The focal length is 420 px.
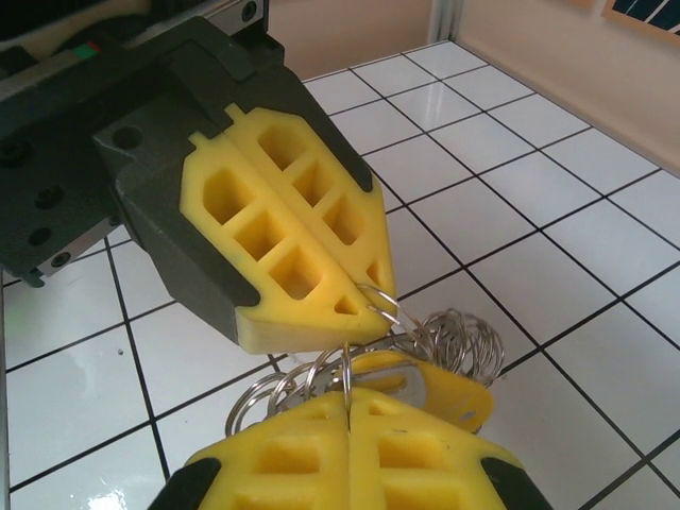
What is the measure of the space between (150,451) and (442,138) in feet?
1.52

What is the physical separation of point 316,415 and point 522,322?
33.1cm

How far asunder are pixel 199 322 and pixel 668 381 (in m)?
0.39

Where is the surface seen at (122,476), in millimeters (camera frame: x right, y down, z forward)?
(-153, 153, 293)

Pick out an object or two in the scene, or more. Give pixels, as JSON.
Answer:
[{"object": "yellow-tagged key", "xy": [459, 397]}]

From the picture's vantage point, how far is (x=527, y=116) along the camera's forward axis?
56.9 cm

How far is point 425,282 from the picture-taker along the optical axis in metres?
0.40

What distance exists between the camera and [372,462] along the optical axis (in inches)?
2.46

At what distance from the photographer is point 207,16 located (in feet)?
0.36

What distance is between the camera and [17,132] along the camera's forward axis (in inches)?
3.15

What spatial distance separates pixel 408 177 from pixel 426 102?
0.17m

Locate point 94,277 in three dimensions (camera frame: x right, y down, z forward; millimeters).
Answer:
(-239, 18, 406)

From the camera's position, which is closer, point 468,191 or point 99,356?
point 99,356

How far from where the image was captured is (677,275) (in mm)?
394

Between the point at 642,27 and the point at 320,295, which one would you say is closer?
the point at 320,295

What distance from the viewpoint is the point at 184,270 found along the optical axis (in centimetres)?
9.3

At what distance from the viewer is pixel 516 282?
0.39m

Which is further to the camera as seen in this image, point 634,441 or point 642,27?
point 642,27
